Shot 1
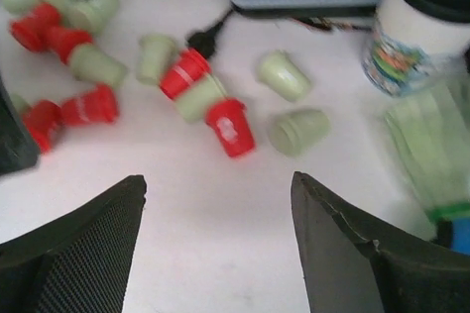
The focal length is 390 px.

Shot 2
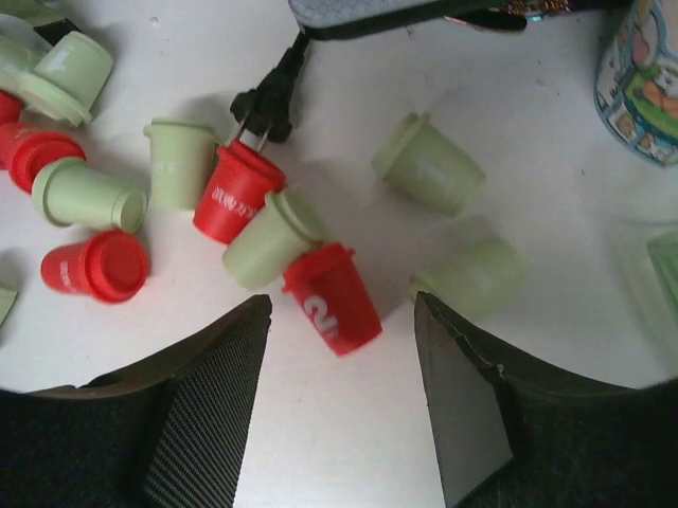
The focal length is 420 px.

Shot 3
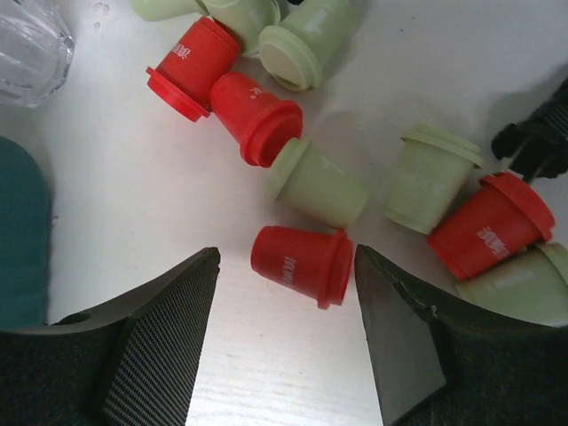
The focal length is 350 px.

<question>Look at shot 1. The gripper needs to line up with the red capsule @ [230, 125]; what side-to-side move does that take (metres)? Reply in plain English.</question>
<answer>The sideways correction needed to align the end effector with the red capsule @ [230, 125] is 0.015 metres right.</answer>
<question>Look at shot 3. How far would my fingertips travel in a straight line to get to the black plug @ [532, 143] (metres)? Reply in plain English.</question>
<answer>The gap between the jaw tips and the black plug @ [532, 143] is about 0.119 metres.</answer>
